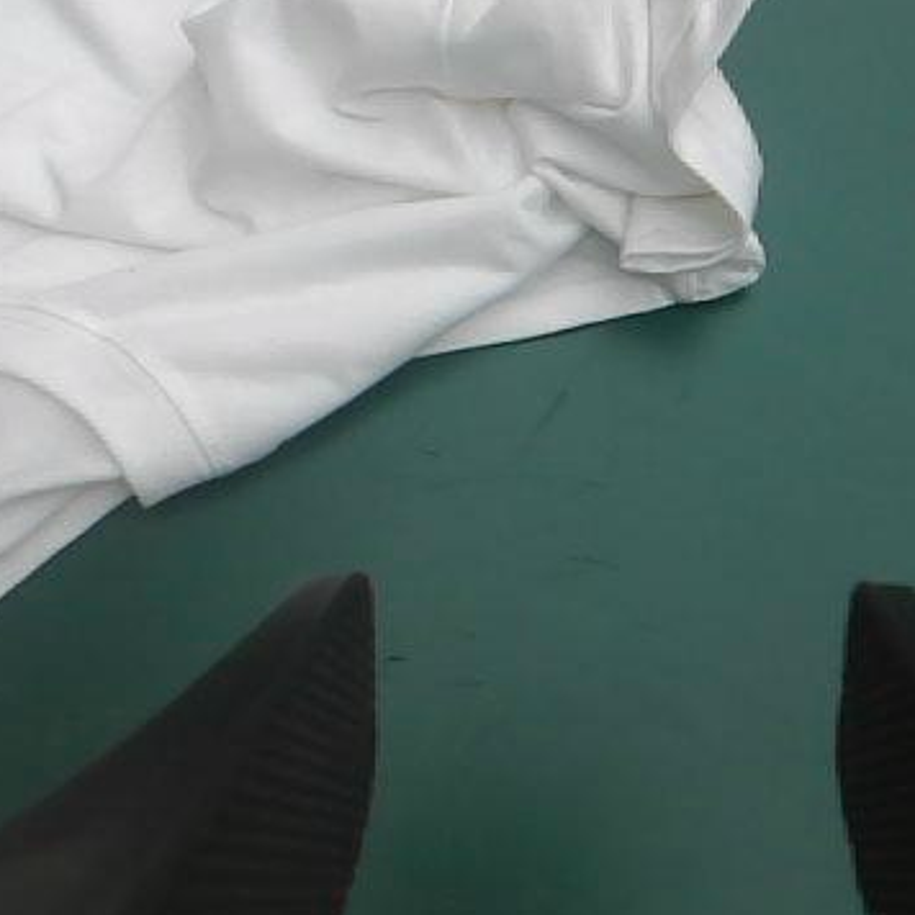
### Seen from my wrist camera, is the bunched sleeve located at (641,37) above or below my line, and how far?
Up: 28 mm.

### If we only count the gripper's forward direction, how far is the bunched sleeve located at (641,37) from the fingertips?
240 mm.

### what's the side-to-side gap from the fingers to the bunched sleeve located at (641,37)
Right: 10 mm.

